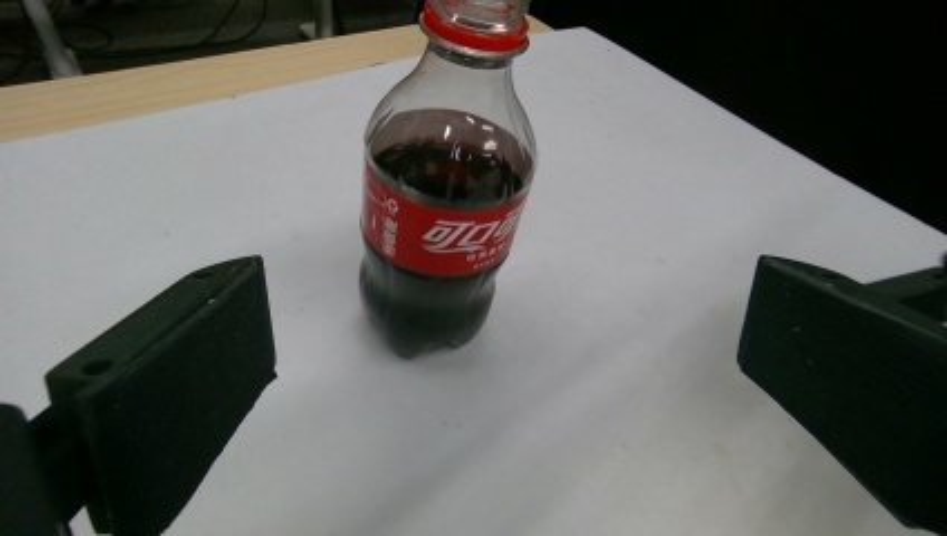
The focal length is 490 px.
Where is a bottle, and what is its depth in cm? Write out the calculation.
Position in the image: (447, 130)
Opposite edges: (365, 175), (531, 180)
Apparent size = √((531 - 365)² + (180 - 175)²) = 166 px
Actual size ≈ 5.6 cm
Distance from the camera = focal length · actual size / apparent size = 490 · 5.6 / 166 = 16.5 cm
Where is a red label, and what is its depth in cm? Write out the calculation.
Position in the image: (445, 242)
Opposite edges: (363, 216), (511, 242)
Apparent size = √((511 - 363)² + (242 - 216)²) = 150 px
Actual size ≈ 5.5 cm
Distance from the camera = focal length · actual size / apparent size = 490 · 5.5 / 150 = 18.0 cm
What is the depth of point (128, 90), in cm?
34.7
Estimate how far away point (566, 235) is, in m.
0.305
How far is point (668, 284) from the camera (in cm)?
29.2
